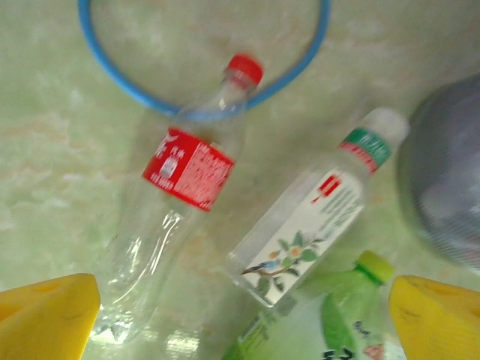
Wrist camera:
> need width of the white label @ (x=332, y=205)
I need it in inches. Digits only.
1.6
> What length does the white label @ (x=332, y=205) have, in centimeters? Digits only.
12.1
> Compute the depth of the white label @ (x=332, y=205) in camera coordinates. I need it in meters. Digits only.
0.238
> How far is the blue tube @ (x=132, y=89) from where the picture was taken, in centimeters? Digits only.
25.7
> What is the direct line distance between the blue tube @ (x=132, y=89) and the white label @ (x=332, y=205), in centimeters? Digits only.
19.7
